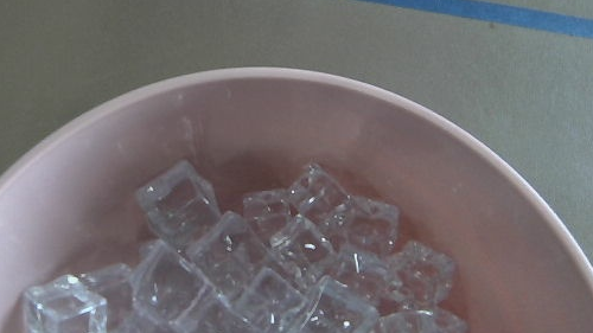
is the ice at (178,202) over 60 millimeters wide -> no
